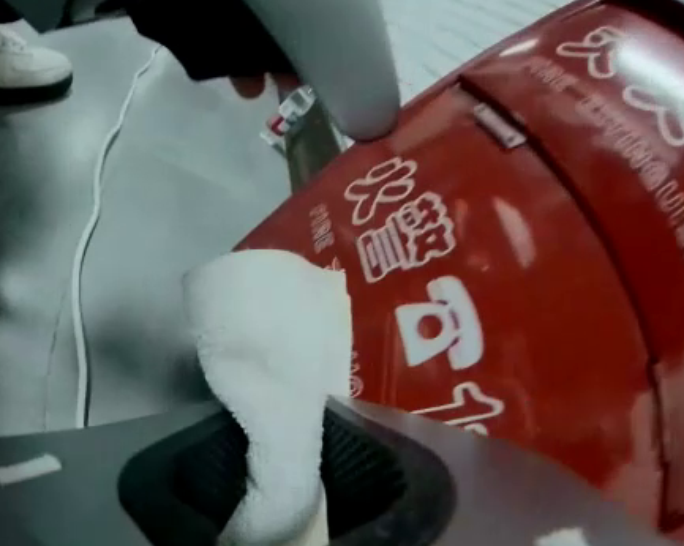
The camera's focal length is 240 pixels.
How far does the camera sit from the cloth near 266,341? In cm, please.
I'd say 8.0 centimetres.
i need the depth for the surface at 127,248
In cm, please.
Looks like 21.0 centimetres.
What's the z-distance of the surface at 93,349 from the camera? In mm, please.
Roughly 144 millimetres from the viewpoint.
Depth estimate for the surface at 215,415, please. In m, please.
Roughly 0.063 metres.
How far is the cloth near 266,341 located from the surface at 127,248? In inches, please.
About 10.4 inches, straight-line.
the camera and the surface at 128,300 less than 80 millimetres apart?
no
